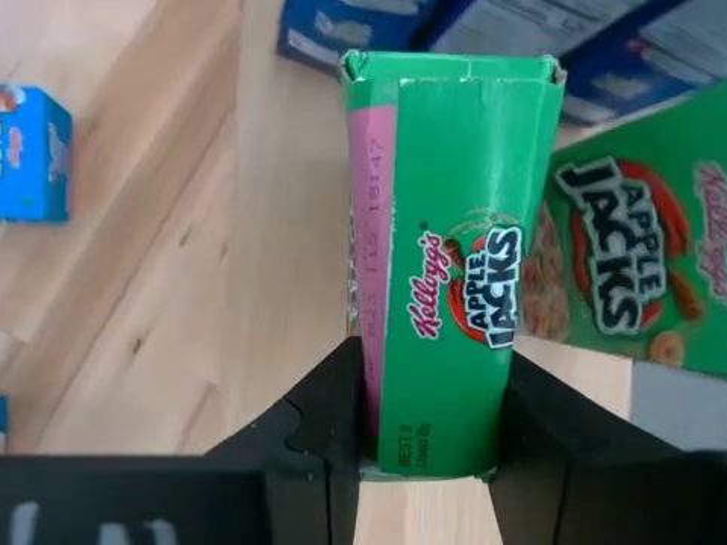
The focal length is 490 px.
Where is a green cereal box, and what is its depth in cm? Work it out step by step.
Location: (683, 270)
Edges: (684, 103), (684, 367)
Size in the image = 367 − 103 = 264 px
Physical size ≈ 6.7 cm
Depth = focal length × physical size / size in the image = 490 × 6.7 / 264 = 12.4 cm
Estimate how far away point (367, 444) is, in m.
0.09
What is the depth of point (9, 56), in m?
0.30
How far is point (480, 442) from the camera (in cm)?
8.4
